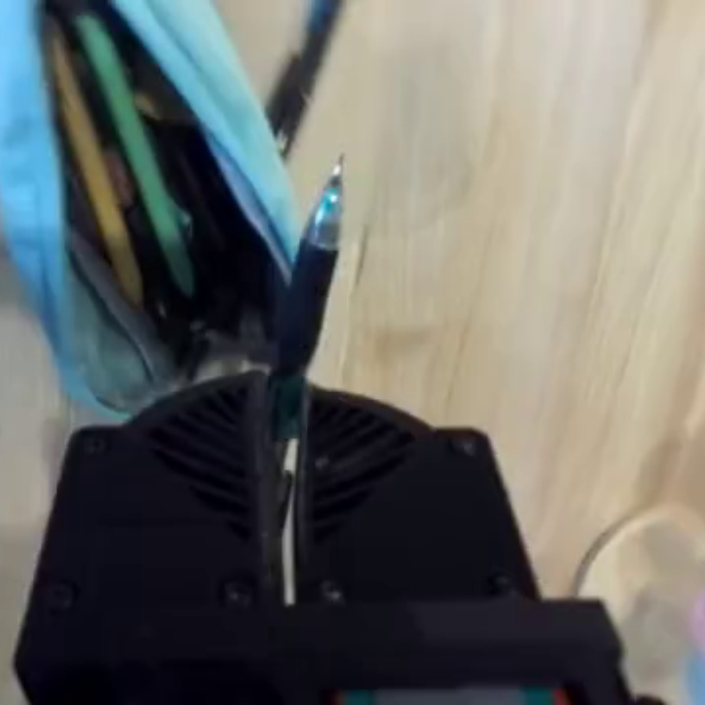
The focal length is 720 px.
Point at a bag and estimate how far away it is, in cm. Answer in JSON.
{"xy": [132, 345], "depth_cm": 28.3}
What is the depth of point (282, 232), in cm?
25.0
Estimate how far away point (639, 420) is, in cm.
42.0
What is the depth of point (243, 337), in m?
0.318
